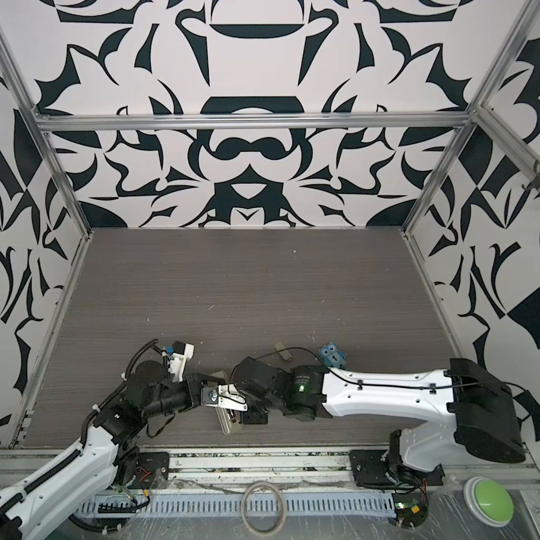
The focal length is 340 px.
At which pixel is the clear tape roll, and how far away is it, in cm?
(284, 509), 69.4 cm
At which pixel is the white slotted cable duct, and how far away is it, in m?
(348, 503), 0.721 m
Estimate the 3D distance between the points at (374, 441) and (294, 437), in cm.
18.6
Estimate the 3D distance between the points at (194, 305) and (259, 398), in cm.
47.8
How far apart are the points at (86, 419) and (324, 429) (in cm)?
53.4
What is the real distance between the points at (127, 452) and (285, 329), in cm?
51.9
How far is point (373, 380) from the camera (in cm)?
51.0
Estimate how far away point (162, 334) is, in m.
0.97
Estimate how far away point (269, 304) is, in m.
1.03
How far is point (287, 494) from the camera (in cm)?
72.7
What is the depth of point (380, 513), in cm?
71.1
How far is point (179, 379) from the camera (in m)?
0.73
